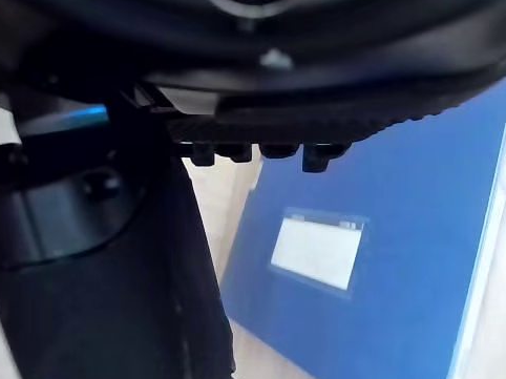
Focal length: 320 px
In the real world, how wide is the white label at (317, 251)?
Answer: 4.2 cm
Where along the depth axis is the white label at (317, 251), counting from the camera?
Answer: 24.0 cm
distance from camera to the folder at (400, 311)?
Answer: 18.4 cm
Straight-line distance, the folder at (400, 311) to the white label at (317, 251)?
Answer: 7.1 cm
